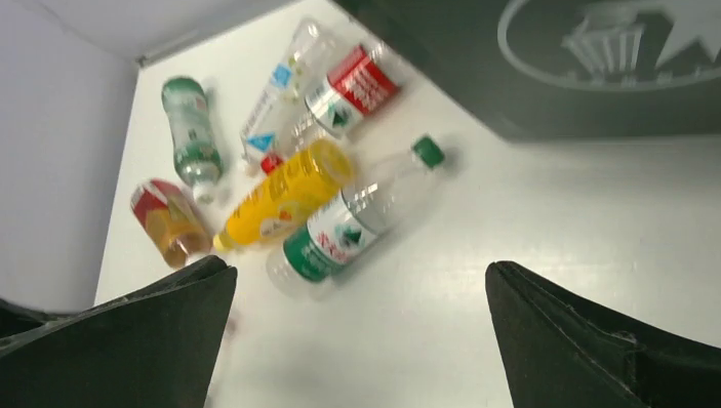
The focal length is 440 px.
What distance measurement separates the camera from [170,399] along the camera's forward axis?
10.3 cm

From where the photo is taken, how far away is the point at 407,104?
1.650 ft

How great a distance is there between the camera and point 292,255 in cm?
46.3

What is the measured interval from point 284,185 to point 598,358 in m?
0.431

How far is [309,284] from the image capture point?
0.475 meters

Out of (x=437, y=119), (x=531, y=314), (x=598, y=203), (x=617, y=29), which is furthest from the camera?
(x=437, y=119)

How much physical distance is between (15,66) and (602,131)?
89.1 cm

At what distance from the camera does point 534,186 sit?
402 millimetres

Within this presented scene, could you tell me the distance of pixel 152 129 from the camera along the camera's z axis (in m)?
0.806

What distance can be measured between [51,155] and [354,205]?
64.7 centimetres

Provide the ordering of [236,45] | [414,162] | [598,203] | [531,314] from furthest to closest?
[236,45] → [414,162] → [598,203] → [531,314]

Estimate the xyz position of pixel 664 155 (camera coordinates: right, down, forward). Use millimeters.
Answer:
(245, -39, 350)

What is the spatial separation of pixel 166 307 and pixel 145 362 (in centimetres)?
1.3

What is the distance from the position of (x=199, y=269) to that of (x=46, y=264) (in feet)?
2.654

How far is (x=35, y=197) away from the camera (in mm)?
756

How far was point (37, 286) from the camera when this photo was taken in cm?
74.6

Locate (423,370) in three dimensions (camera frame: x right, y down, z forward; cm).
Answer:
(6.0, 16.0, 42.1)

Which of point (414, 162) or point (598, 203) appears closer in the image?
point (598, 203)

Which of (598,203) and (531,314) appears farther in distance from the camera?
(598,203)

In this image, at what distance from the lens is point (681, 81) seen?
24.4 cm

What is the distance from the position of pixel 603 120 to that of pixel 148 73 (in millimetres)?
827

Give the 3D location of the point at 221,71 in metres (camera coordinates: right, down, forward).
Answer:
(-0.227, -0.217, 0.725)

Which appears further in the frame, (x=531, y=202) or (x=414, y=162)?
(x=414, y=162)
